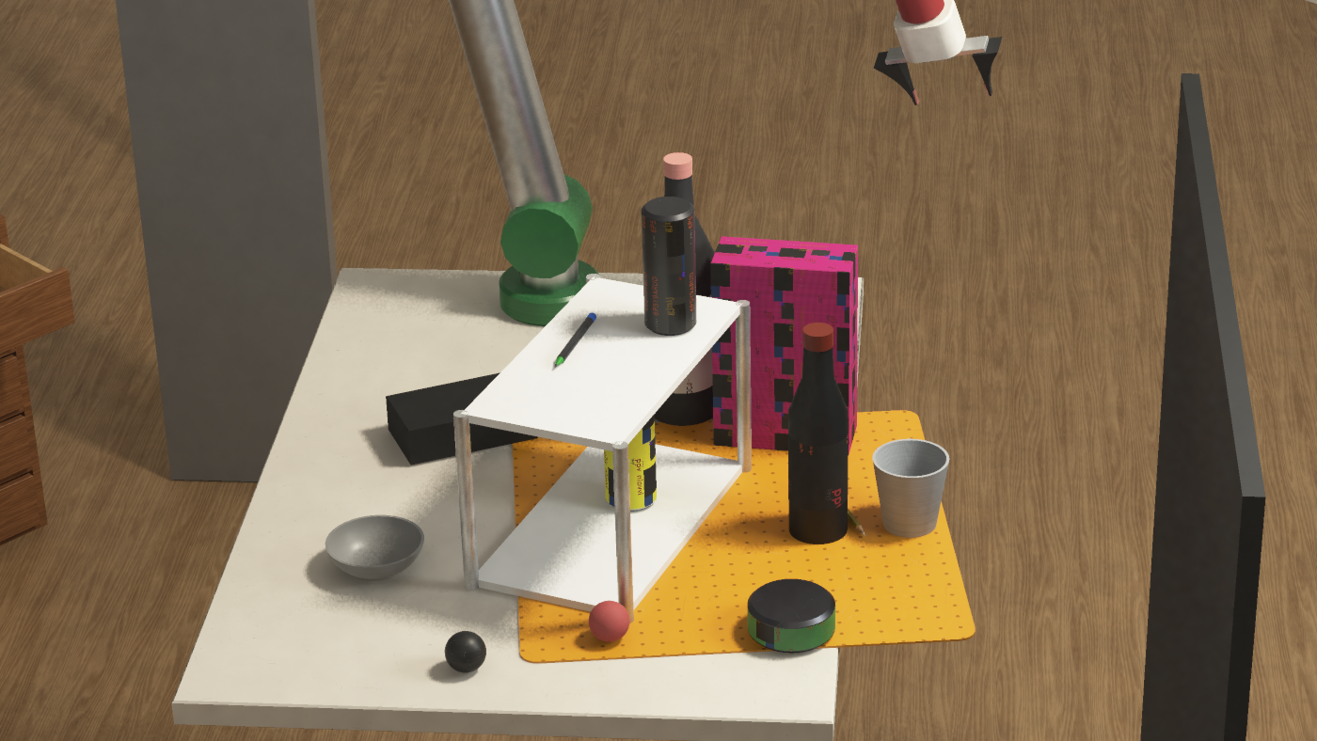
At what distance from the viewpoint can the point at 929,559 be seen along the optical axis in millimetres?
3131

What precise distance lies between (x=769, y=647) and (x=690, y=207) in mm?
446

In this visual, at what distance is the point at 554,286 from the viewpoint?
11.781 ft

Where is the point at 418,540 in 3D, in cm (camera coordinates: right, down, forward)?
(-24.2, 17.1, 314.7)

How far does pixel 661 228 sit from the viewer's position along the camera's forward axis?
121.22 inches

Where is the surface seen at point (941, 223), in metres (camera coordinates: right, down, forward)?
(0.527, -0.274, 5.813)

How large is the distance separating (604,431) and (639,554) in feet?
0.676

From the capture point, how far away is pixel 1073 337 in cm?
541.1

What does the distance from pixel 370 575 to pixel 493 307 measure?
0.612 m

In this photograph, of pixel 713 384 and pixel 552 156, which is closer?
pixel 713 384

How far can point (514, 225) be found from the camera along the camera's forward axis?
3541mm

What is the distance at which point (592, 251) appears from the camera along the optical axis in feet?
18.852

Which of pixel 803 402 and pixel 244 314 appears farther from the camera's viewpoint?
pixel 244 314

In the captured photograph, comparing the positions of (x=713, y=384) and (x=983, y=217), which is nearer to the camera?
(x=713, y=384)

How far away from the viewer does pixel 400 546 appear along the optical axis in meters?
3.164

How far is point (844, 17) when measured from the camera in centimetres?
669.8

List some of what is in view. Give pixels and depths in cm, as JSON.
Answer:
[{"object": "can", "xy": [669, 265], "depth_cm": 309.8}, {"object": "bowl", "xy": [374, 545], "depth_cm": 317.0}]

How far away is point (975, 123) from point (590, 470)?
3061 mm
